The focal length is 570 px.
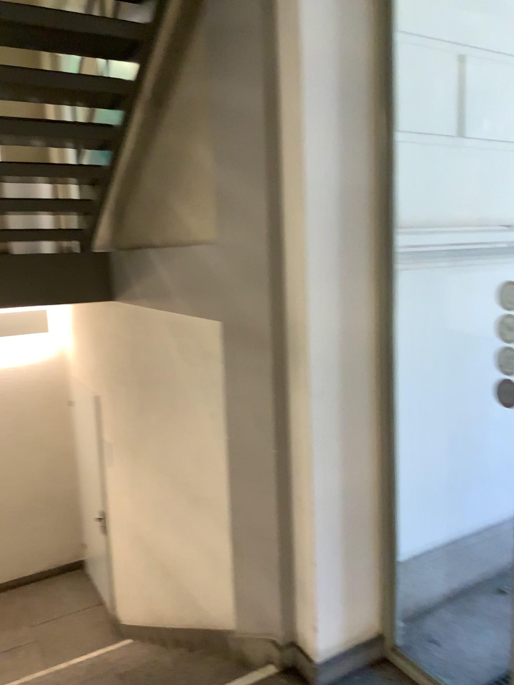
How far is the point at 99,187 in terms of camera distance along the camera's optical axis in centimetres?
353

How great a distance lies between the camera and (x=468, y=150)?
8.52 feet

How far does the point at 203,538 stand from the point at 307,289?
5.72ft

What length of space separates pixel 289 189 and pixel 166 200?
40.4 inches

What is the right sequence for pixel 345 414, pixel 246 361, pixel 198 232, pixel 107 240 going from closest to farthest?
1. pixel 345 414
2. pixel 246 361
3. pixel 198 232
4. pixel 107 240

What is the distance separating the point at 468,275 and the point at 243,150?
46.9 inches

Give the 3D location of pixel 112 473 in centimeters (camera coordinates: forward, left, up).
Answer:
(439, 111, -107)

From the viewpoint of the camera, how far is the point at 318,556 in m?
2.37

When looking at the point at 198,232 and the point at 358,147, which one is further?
the point at 198,232

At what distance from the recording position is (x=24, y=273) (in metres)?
3.86

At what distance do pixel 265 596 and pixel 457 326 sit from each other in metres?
1.55

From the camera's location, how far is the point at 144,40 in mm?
2678

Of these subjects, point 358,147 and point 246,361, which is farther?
point 246,361

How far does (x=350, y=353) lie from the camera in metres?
2.25

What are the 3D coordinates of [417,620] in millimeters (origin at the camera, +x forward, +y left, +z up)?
(2705, -769, -1359)

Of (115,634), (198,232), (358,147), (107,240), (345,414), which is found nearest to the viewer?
(358,147)

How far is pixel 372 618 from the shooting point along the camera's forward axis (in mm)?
2480

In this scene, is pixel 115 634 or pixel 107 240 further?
pixel 115 634

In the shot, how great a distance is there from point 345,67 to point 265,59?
0.31 m

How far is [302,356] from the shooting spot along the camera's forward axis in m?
2.26

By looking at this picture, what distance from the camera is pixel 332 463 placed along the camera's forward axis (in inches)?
90.5

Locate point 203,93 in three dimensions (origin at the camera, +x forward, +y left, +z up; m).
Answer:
(2.67, 0.25, 1.13)

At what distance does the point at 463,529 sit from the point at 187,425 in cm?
154
